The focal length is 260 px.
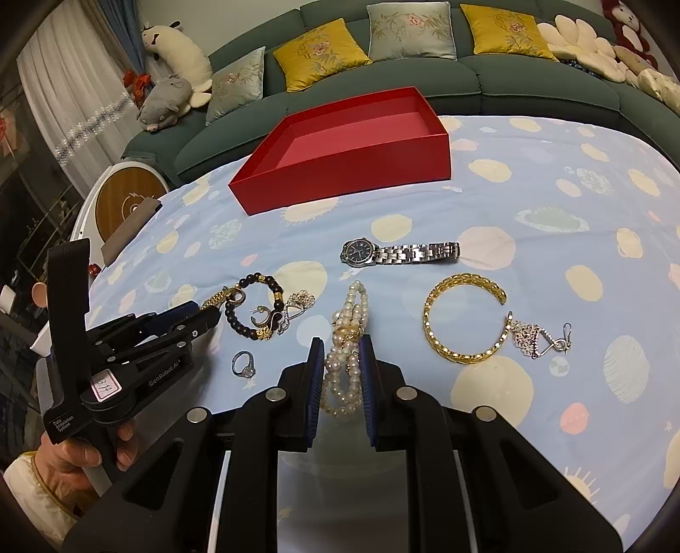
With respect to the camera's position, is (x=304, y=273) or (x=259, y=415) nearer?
(x=259, y=415)

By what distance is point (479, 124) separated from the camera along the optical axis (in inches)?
11.47

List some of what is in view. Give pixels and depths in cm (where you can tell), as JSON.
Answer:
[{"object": "gold bangle", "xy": [459, 323]}, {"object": "silver earring", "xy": [540, 338], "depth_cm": 11.9}, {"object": "pearl bracelet", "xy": [347, 340]}, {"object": "silver watch", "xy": [400, 252], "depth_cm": 19.1}]

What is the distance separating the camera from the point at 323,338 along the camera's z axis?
0.554 feet

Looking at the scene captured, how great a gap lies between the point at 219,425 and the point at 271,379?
0.100 m

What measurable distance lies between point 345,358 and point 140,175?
4.527 ft

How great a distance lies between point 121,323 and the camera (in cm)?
17.2

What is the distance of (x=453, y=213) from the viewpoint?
0.202m

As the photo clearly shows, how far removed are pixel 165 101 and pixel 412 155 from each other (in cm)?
143.7

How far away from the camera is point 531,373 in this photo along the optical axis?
0.359 feet

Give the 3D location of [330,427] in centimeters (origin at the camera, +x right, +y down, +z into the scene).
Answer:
(-0.6, 8.6, 13.0)

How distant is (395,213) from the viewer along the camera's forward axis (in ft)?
0.731

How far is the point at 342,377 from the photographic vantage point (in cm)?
10.9

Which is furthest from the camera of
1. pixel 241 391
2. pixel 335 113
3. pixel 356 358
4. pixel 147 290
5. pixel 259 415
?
pixel 335 113

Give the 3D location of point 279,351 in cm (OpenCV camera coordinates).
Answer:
(-4.2, 5.2, 17.3)

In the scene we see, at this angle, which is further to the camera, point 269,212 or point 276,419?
point 269,212

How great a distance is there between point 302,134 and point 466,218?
0.365 meters

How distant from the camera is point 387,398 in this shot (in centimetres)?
7.6
